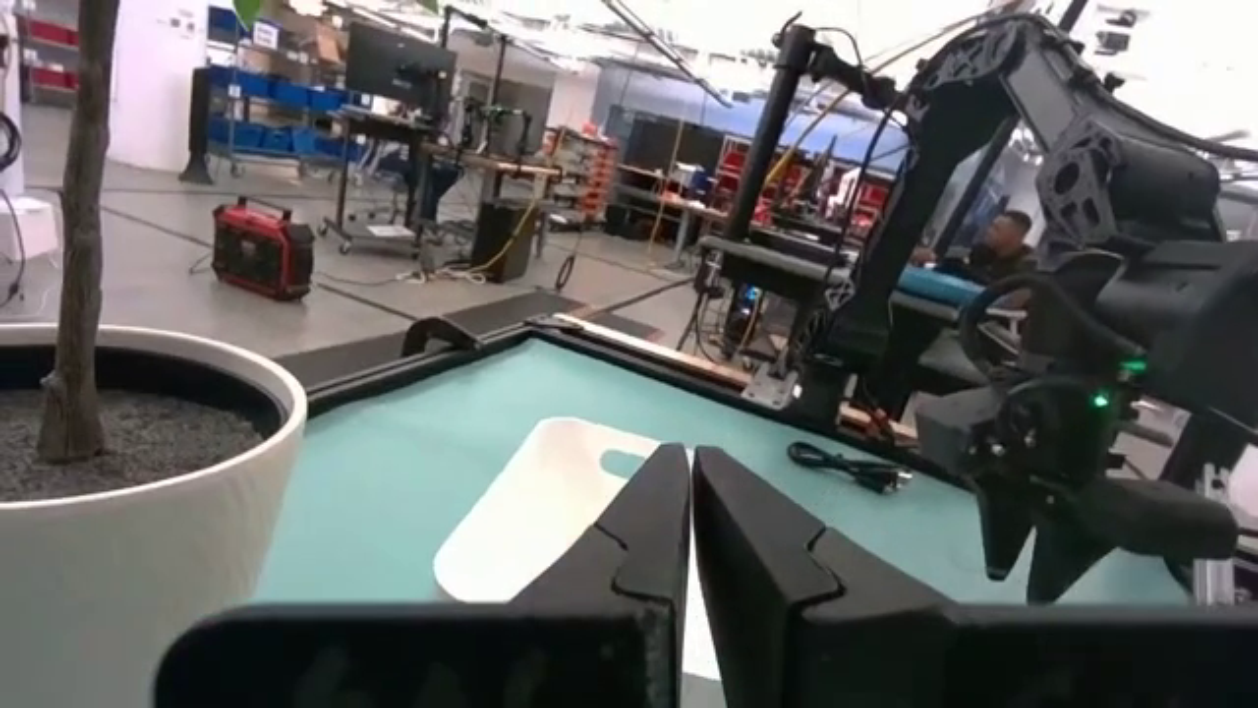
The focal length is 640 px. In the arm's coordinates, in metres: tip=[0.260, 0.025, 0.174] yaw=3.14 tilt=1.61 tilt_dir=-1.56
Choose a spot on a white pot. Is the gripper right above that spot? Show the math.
White pot: pixel (128, 561)
Going straight down, the gripper lands: below the image
Error right in the image ≈ -0.127 m
Error up in the image ≈ 0.043 m
Image right, in the arm's axes = (cos(yaw), sin(yaw)) = (cos(3.14), sin(3.14)) = (-1.000, 0.002)
Image up, in the arm's axes = (-sin(yaw), cos(yaw)) = (-0.002, -1.000)
Move = error right × image right + error up × image up = -0.127 × (-1.000, 0.002) + 0.043 × (-0.002, -1.000) = (0.127, -0.043) m
Target = tip + move = (0.260, 0.025) + (0.127, -0.043) = (0.387, -0.018) m
Length of the move = √(0.127² + (-0.043)²) = 0.134 m
Lined up (within 0.02 m)? 0.134 ≥ 0.02, so no
